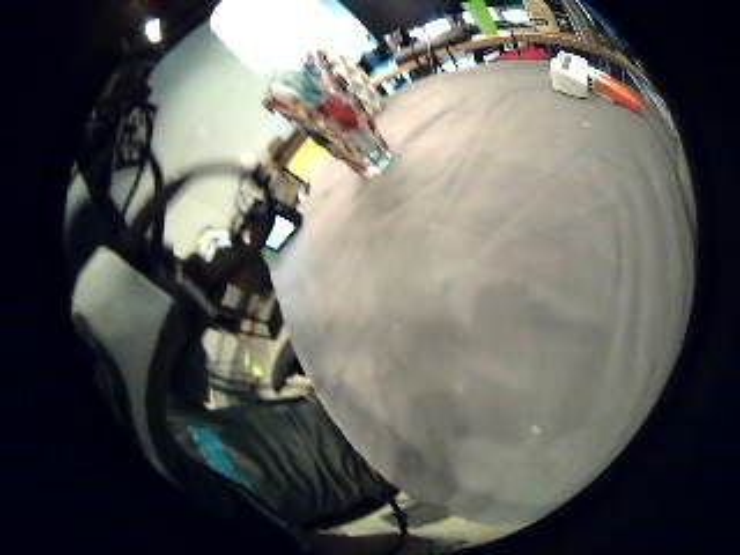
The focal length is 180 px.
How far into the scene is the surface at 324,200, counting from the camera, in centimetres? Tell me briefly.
The surface at 324,200 lies at roughly 36.2 centimetres from the camera.
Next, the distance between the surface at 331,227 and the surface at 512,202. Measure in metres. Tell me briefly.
Straight-line distance, the surface at 331,227 to the surface at 512,202: 0.249 metres.
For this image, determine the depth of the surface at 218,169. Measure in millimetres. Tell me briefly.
Along the camera's viewing axis, the surface at 218,169 is 1415 millimetres out.
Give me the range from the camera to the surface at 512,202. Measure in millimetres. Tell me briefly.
Looking through the camera, the surface at 512,202 is about 138 millimetres away.
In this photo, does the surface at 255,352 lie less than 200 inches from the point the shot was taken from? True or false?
true
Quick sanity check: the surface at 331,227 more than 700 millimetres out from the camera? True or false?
false
